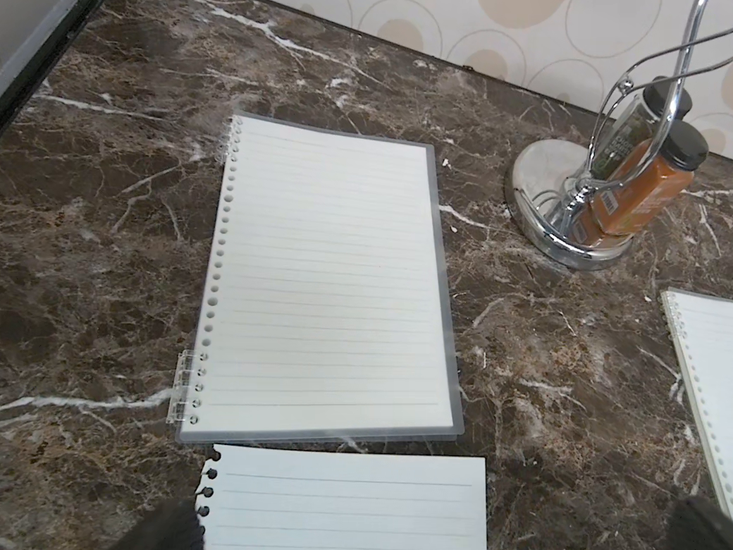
the surface at 167,311 distance from lens = 35 cm
the surface at 421,382 z distance from camera = 35 cm
the surface at 254,60 distance from viewpoint = 48 cm
distance the surface at 302,489 to the surface at 254,60 = 37 cm
